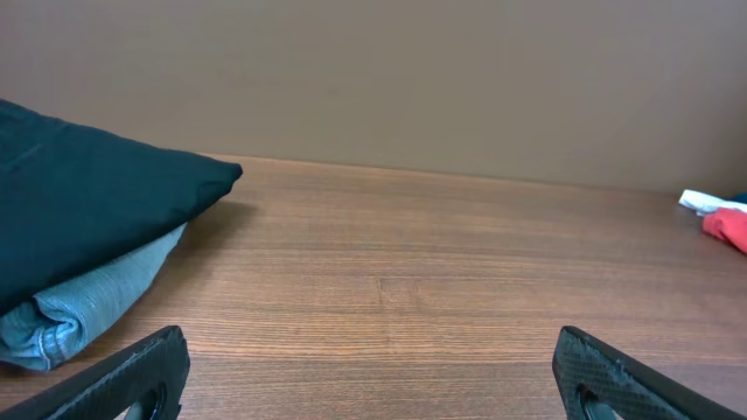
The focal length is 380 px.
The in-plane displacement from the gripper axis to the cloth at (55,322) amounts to 20.5 centimetres left and 9.9 centimetres down.
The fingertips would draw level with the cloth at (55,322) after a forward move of 11.4 centimetres.
